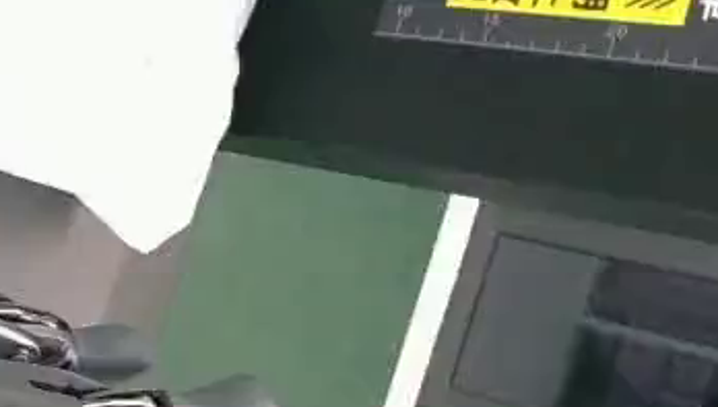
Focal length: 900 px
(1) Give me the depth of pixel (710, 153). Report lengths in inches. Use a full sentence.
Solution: The camera is separated from pixel (710, 153) by 13.4 in.
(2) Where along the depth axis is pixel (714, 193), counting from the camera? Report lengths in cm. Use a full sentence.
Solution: From the viewpoint of this photo, pixel (714, 193) is 33.7 cm away.
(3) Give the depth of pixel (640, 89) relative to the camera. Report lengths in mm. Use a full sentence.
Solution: The camera sees pixel (640, 89) at a depth of 357 mm.
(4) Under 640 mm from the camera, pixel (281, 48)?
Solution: yes
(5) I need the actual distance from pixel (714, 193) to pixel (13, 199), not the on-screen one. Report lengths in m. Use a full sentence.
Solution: The vector from pixel (714, 193) to pixel (13, 199) has a length of 0.271 m.
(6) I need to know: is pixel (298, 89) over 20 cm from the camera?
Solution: yes
